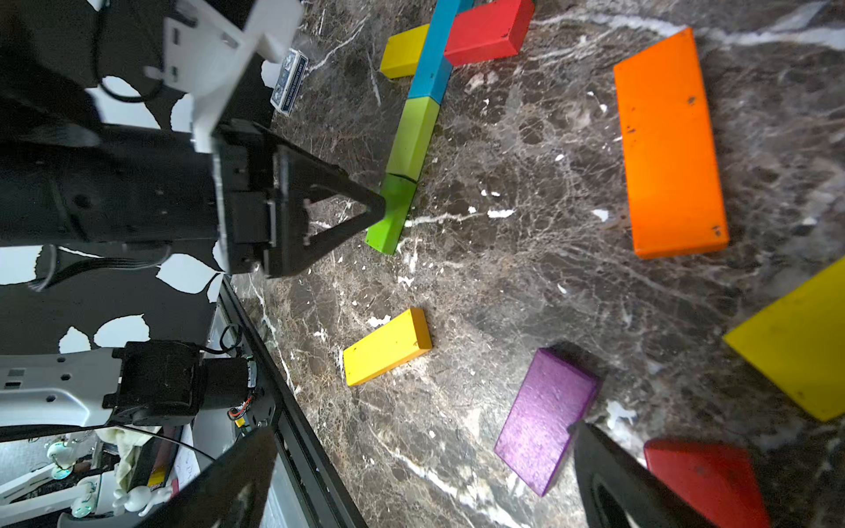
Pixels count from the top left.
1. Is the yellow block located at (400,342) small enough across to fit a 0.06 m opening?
Yes
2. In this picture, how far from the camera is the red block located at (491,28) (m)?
0.201
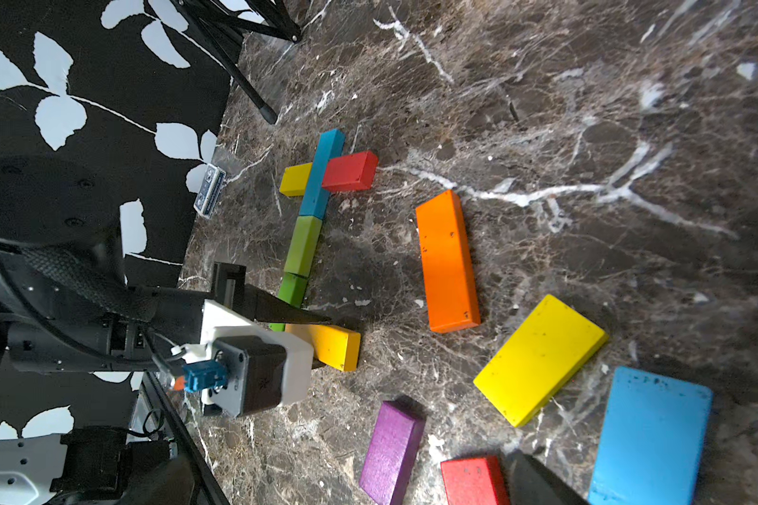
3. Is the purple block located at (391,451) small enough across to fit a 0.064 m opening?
Yes
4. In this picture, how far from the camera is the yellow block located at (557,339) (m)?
0.156
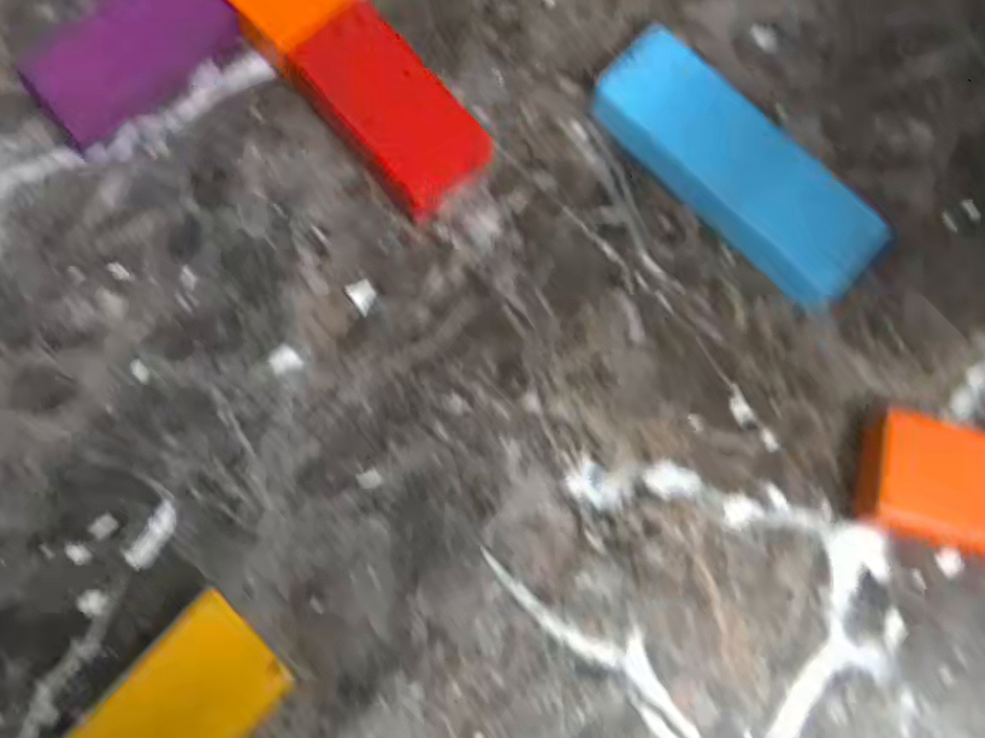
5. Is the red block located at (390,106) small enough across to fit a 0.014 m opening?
No
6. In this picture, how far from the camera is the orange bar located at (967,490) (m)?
0.249
